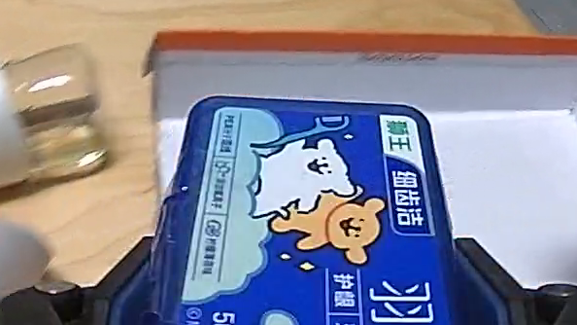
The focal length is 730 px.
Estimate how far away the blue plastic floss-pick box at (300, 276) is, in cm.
13.4
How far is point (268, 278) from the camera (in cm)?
12.7
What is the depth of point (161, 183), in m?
0.293
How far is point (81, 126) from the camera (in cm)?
28.6
